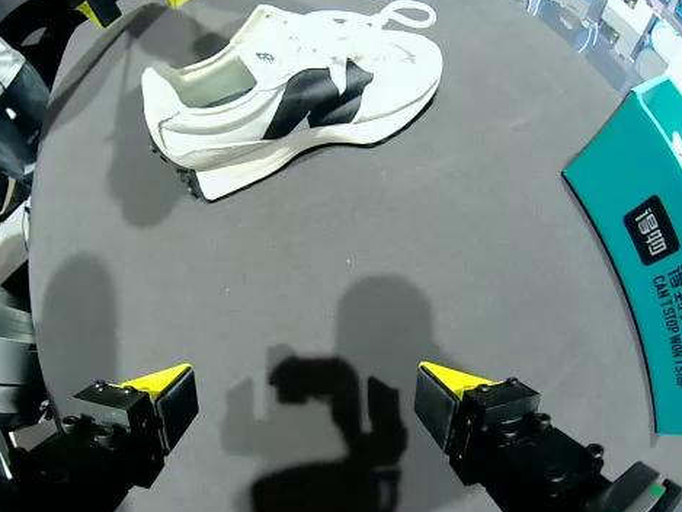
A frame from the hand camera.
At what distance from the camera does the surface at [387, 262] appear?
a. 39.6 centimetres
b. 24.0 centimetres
b
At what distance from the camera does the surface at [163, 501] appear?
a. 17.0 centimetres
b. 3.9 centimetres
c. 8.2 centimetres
a
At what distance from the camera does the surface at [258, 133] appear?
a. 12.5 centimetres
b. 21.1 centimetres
b
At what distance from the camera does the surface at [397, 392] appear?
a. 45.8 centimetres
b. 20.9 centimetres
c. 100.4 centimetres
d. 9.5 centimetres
b
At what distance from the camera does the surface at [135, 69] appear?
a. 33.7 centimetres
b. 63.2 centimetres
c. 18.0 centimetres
a
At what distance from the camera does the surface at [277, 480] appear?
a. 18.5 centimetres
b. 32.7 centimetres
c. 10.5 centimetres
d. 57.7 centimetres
a
